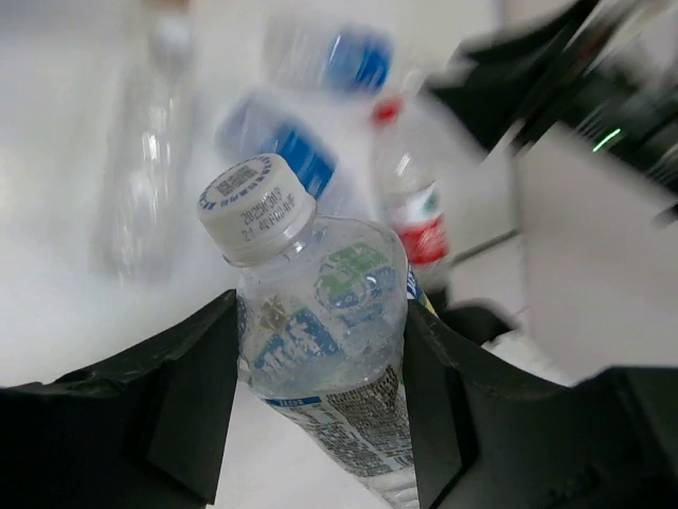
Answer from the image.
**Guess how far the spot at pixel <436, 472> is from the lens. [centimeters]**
~8.9 cm

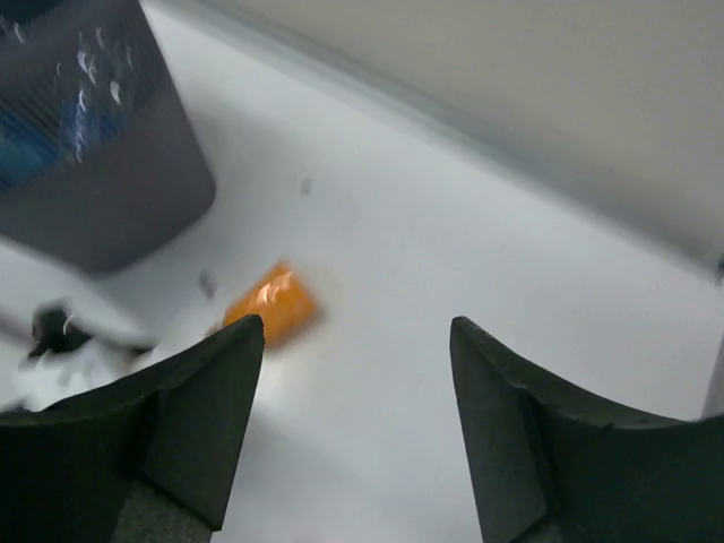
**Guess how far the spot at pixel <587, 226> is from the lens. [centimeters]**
~56.3 cm

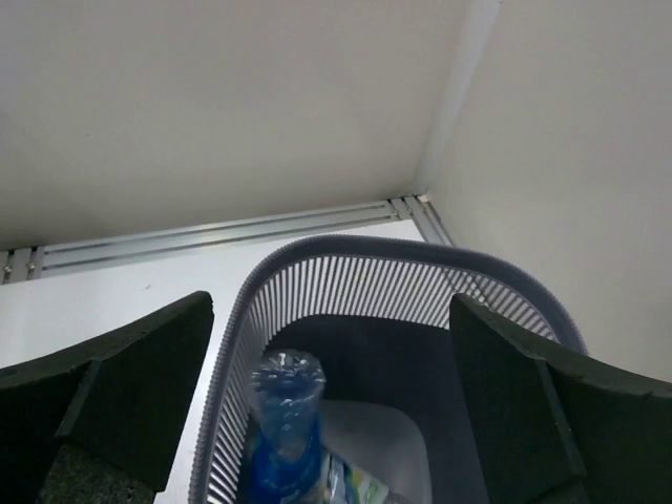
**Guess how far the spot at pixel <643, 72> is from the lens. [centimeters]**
~38.4 cm

